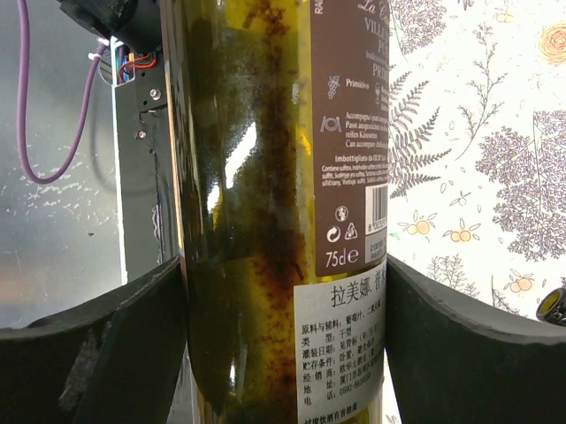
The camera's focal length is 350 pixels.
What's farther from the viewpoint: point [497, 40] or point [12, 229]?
Point [12, 229] is the more distant one.

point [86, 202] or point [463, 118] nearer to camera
I'd say point [463, 118].

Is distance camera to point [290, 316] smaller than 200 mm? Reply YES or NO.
YES.

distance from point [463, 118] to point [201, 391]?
Somewhere around 323 mm.

